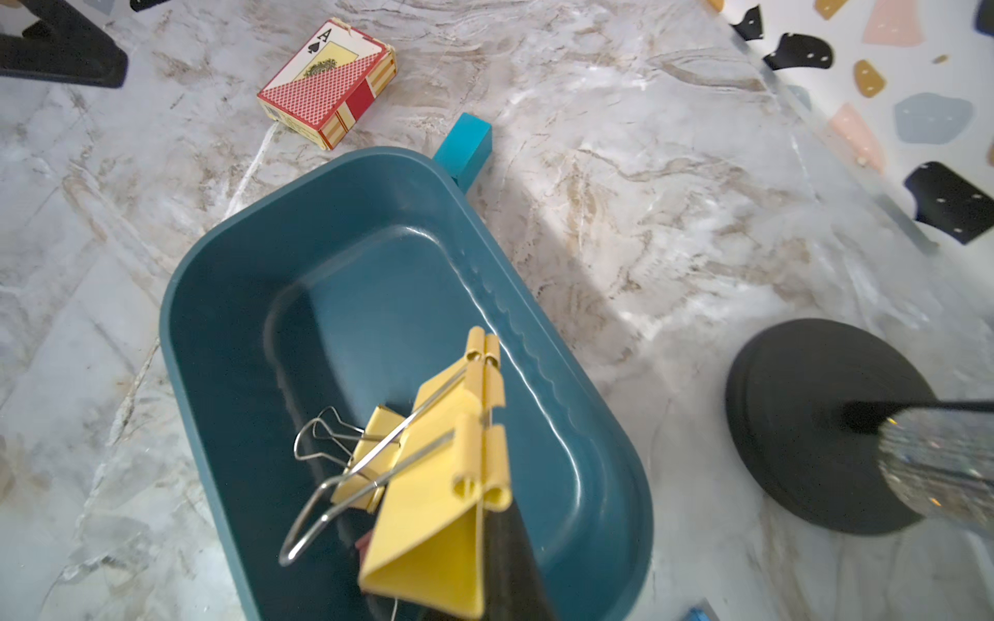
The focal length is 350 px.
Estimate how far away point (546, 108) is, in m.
0.285
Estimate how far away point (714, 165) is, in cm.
26.4
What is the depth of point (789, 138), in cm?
26.9
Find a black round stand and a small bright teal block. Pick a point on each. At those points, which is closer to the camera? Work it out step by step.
Black round stand: at (816, 378), depth ≈ 20.0 cm
Small bright teal block: at (464, 151), depth ≈ 24.6 cm
Comparison: 20.0 < 24.6
Closer: black round stand
